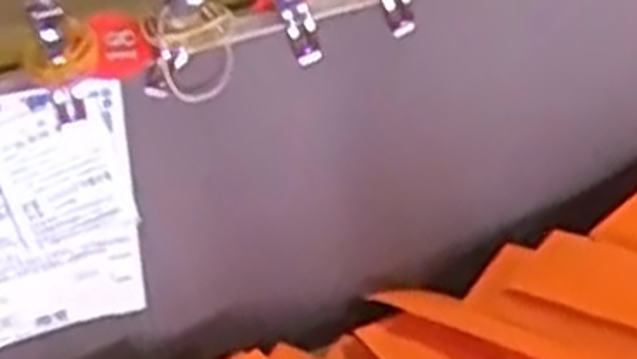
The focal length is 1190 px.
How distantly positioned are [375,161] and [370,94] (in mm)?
43

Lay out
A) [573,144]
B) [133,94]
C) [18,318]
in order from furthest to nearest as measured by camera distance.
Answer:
[573,144], [18,318], [133,94]

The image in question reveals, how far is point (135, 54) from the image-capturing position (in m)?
0.509

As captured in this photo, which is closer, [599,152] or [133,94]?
[133,94]

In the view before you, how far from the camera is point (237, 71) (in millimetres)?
526

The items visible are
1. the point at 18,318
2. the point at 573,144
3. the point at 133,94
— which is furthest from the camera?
the point at 573,144

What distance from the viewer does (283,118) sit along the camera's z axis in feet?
1.819

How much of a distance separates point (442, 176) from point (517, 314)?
0.263 ft

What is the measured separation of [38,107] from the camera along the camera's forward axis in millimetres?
505

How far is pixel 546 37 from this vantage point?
58.6cm

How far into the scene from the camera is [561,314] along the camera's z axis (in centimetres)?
58.3

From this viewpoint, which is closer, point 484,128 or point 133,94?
point 133,94

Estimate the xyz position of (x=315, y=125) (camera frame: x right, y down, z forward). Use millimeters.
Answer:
(-2, -26, 563)

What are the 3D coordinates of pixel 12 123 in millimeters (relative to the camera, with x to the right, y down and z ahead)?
(-127, -23, 502)

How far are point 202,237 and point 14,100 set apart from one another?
12.2 centimetres

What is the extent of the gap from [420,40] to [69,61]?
162 mm

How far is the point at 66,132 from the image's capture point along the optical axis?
1.707ft

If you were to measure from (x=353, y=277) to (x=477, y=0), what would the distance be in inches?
6.56

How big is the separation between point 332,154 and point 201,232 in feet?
0.242

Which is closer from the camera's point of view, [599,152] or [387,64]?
[387,64]

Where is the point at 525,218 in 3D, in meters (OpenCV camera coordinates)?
(0.113, 0.021, 0.650)

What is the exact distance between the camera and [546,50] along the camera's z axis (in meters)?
0.591

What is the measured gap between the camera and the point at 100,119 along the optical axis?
20.58 inches
